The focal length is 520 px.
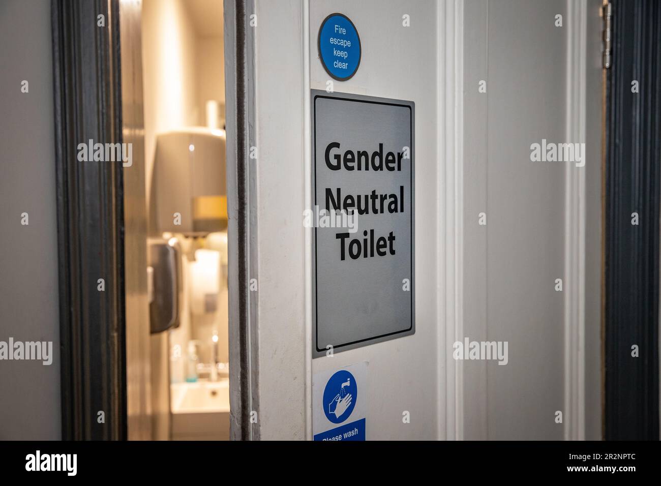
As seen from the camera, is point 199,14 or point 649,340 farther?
point 199,14

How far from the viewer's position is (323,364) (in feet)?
3.37

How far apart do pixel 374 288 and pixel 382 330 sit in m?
0.10

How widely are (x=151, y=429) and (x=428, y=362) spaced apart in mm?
1196

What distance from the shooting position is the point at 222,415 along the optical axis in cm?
234

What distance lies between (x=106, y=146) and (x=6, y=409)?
26.4 inches

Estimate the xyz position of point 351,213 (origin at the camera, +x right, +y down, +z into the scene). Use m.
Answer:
(0.04, -0.06, 1.06)

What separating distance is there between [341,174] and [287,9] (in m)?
0.32

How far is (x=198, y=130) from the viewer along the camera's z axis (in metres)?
2.26

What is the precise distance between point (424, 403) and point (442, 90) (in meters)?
0.73

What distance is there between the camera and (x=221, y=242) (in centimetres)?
290

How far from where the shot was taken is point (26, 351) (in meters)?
1.23

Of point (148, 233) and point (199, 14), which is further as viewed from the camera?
point (199, 14)

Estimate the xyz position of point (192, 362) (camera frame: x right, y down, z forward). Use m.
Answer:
(-0.74, 0.64, 2.76)

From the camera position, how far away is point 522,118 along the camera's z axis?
1.35 meters

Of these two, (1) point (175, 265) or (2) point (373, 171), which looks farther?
(1) point (175, 265)

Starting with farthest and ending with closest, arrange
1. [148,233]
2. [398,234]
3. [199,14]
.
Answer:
[199,14] → [148,233] → [398,234]

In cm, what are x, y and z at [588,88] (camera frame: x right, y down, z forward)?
(70, -42, 141)

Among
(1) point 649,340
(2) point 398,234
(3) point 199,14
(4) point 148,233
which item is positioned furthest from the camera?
(3) point 199,14

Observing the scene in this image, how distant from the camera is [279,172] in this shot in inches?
36.9

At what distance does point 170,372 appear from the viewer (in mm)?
2484

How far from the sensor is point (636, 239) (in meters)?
1.38

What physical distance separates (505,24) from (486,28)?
0.29ft
